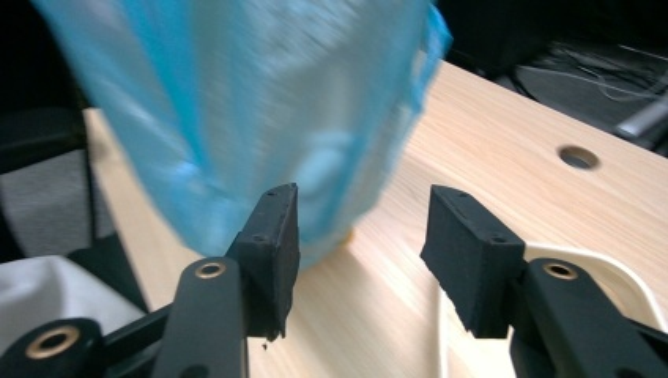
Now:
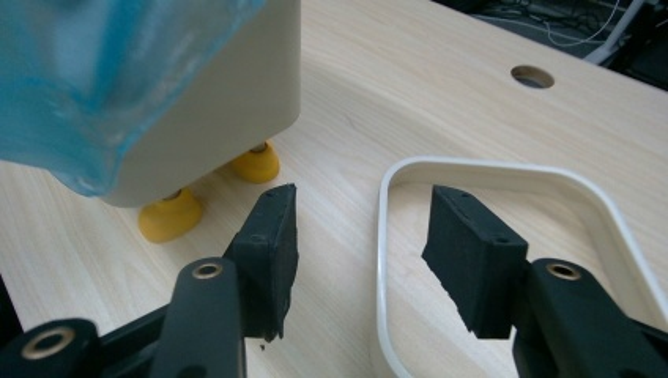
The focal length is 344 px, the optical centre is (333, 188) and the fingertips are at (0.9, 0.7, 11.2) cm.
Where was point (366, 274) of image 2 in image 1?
[427, 332]
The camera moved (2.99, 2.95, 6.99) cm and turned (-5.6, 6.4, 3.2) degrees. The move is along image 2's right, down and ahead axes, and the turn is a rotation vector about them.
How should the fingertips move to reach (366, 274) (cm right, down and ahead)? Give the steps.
Match in image 1: (427, 332)
Lens distortion: small
Corrected for the turn = (427, 332) rotated by (5.6, -6.4, -3.2) degrees = (391, 287)
Shift in x = 391 - 366 = 25 px
Pixels from centre = 391 - 333 = 58 px
Depth = (focal length × move right - pixels from centre × move ahead) / shift = (344 × 2.99 - 58 × 6.99) / 25 = (1028.56 - 405.42) / 25 = 623.14 / 25 = 24.9 cm
Right of the camera = (x - centre x) × depth / focal length = (366 - 333) × 24.9 / 344 = 2.4 cm
Down from the camera = (y - centre y) × depth / focal length = (274 - 188) × 24.9 / 344 = 6.2 cm
Offset = (right, down, depth) - fingertips = (2.4, 6.2, 24.9) - (0.9, 0.7, 11.2) = (1.5, 5.5, 13.7) cm
Between the fingers? no
